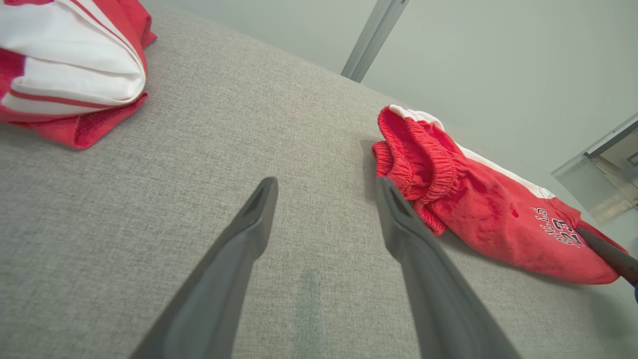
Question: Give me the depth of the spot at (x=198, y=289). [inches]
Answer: around 2.4 inches

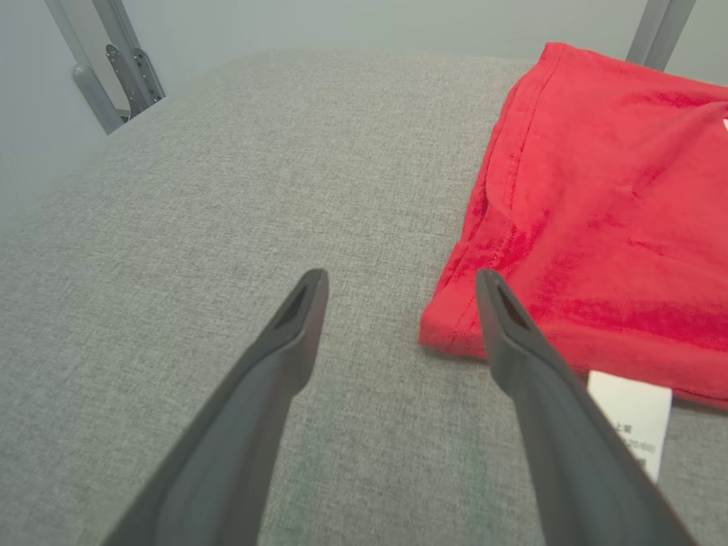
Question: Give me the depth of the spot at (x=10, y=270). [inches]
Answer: around 7.9 inches

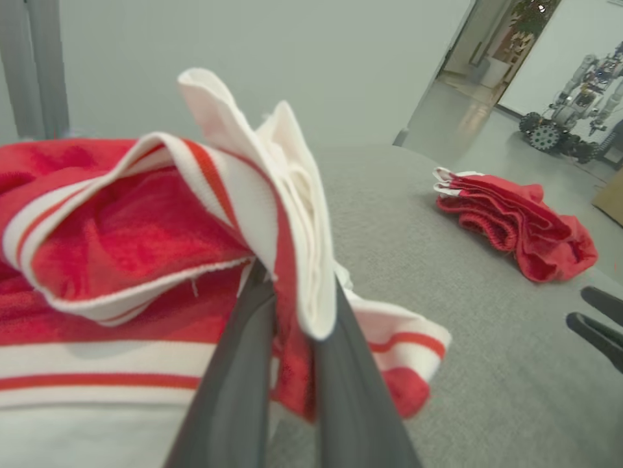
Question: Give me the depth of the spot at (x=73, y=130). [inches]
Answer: around 18.7 inches

